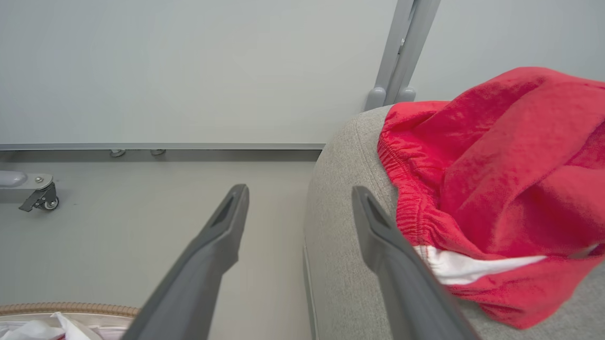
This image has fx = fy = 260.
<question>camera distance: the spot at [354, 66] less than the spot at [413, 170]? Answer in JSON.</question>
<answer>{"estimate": false}</answer>
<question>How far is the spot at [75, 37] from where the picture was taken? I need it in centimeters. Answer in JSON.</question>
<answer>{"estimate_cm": 44.4}</answer>
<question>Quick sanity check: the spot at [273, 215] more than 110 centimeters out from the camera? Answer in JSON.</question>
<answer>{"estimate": false}</answer>
